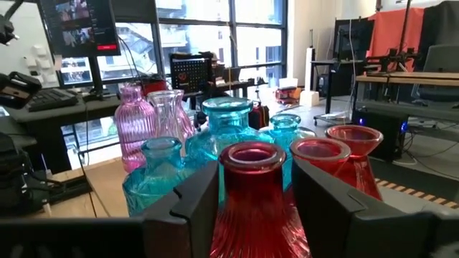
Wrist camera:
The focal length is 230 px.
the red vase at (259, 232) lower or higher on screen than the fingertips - lower
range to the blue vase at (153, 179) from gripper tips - 91 mm
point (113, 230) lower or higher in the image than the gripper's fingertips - lower
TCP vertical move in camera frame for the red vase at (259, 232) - down
